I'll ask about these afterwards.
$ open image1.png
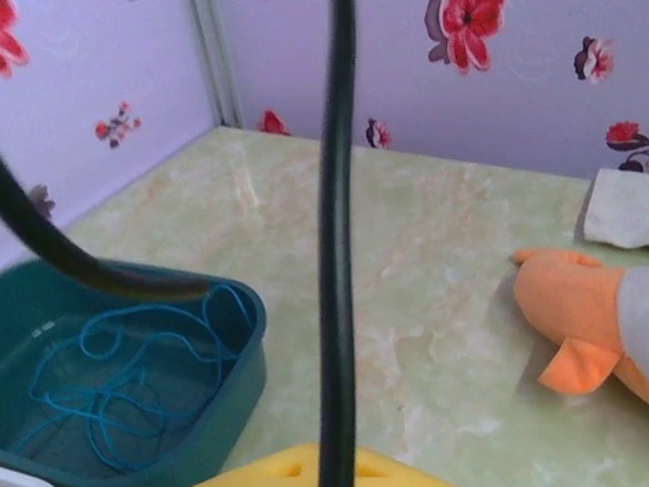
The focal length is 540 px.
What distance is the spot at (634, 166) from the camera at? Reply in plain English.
Looking through the camera, the spot at (634, 166) is about 583 millimetres away.
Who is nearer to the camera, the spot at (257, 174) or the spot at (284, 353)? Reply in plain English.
Of the spot at (257, 174) and the spot at (284, 353), the one in front from the camera's view is the spot at (284, 353).
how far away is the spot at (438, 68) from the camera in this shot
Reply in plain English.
The depth of the spot at (438, 68) is 637 millimetres.
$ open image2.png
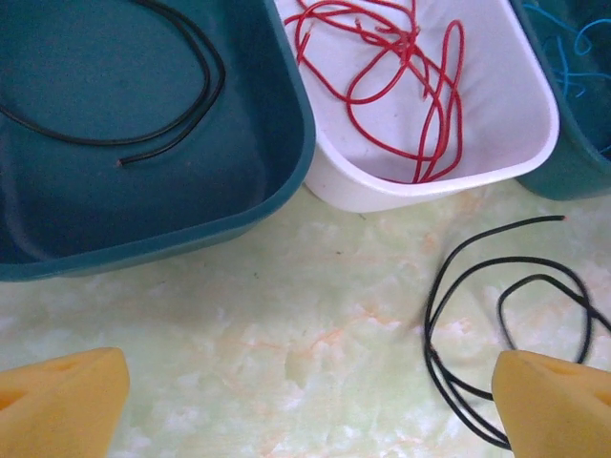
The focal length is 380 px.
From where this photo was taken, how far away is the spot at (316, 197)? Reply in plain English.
Looking through the camera, the spot at (316, 197) is about 239 millimetres away.
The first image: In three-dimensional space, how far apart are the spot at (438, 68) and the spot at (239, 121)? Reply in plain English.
Taking depth into account, the spot at (438, 68) and the spot at (239, 121) are 327 millimetres apart.
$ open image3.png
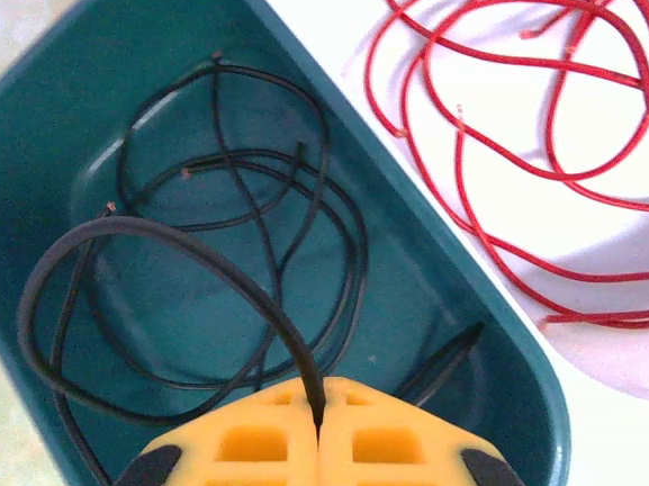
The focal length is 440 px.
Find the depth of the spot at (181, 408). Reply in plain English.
Seen from the camera, the spot at (181, 408) lies at a depth of 217 millimetres.
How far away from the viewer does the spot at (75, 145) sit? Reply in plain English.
From where the picture was taken, the spot at (75, 145) is about 215 millimetres away.
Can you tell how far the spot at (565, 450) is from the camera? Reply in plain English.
The spot at (565, 450) sits 126 millimetres from the camera.
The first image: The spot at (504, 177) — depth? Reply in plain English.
The range from the camera to the spot at (504, 177) is 571 millimetres.
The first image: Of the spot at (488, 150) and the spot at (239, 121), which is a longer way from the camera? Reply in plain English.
Of the spot at (488, 150) and the spot at (239, 121), the one sitting further away is the spot at (239, 121).
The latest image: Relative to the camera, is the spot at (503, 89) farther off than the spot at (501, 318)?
yes
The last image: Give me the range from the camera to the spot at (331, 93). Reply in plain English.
The distance between the lens and the spot at (331, 93) is 146 millimetres.
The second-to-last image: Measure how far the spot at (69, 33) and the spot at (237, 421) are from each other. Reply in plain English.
Measured in 3D, the distance from the spot at (69, 33) to the spot at (237, 421) is 245 millimetres.
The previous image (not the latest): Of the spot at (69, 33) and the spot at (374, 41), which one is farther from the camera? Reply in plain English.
When the spot at (374, 41) and the spot at (69, 33) are compared by camera distance, the farther is the spot at (374, 41).
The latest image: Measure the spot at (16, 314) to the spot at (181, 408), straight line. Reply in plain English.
The actual distance between the spot at (16, 314) and the spot at (181, 408) is close to 86 millimetres.
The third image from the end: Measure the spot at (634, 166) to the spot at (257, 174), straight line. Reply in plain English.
Going straight from the spot at (634, 166) to the spot at (257, 174) covers 419 millimetres.
